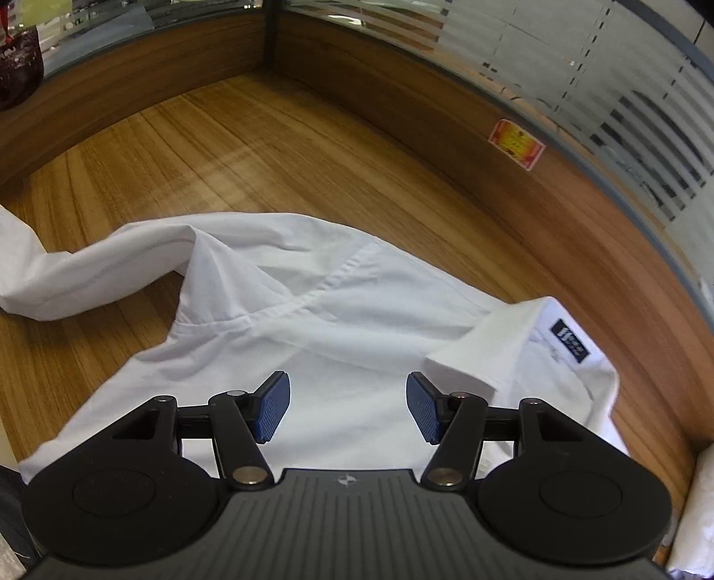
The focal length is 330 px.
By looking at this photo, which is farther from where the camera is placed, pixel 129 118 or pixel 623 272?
pixel 129 118

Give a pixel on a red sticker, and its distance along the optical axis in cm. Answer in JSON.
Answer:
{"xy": [516, 144], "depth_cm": 32.3}

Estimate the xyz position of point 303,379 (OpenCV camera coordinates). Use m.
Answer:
(-0.034, 0.062, 0.265)

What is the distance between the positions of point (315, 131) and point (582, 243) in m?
0.39

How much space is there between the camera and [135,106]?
1.240ft

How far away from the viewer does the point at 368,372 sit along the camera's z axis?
277mm

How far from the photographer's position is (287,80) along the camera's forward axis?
0.51 metres

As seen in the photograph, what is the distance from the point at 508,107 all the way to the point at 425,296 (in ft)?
0.81

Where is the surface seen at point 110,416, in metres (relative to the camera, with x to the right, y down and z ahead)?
(-0.199, 0.095, 0.219)

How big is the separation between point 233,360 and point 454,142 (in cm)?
37.0

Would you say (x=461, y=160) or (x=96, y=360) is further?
(x=461, y=160)

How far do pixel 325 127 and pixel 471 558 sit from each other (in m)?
0.51

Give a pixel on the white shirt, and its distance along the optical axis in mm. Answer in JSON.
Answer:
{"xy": [339, 339], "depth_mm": 278}

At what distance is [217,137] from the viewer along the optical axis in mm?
410

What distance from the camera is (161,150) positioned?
0.39 metres

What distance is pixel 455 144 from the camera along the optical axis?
38.4 centimetres

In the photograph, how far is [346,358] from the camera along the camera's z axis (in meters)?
0.28

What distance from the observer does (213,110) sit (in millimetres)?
443
